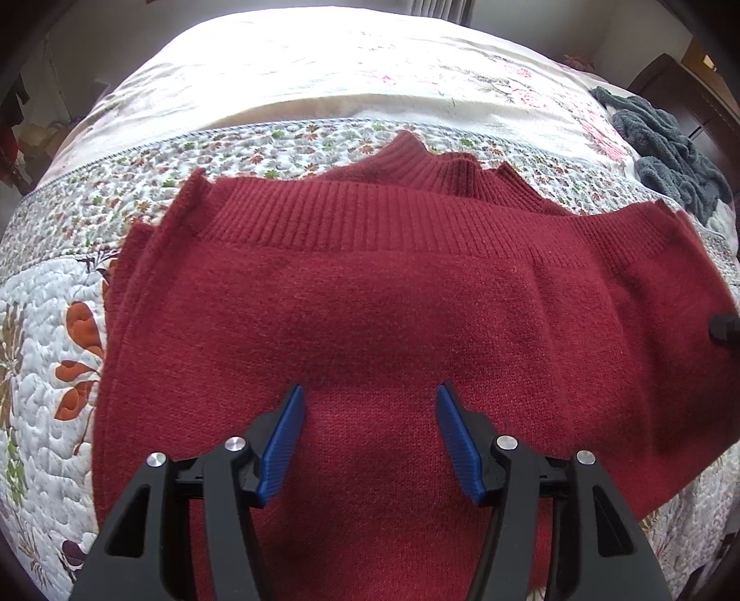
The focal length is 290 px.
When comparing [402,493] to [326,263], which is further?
[326,263]

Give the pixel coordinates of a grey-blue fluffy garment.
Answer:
[666,148]

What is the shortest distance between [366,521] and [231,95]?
0.469 m

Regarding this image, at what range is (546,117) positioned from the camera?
0.324 metres

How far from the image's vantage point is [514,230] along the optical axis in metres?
0.180

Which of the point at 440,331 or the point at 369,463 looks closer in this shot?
the point at 369,463

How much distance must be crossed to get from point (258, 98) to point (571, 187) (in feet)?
1.336

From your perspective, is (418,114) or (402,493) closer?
(402,493)

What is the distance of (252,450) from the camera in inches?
2.87

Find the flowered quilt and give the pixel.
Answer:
(42,324)

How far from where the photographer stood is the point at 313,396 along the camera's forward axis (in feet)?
0.394

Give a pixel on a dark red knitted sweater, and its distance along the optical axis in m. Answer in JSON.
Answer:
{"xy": [370, 301], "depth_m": 0.140}

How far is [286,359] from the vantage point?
0.125m

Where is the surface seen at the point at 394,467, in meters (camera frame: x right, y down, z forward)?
(0.011, 0.065, 0.109)

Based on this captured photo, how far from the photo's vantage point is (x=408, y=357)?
0.130m

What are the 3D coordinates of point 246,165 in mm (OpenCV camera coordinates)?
(-108, -131, 207)

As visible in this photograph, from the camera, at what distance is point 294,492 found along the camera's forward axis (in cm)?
10.0

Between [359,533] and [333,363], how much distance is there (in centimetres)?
7.9

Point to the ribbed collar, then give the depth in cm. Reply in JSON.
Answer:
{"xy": [416, 167], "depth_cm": 20.4}

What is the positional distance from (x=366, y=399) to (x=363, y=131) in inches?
9.48

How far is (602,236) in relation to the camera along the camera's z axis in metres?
0.187

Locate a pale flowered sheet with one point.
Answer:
(324, 60)
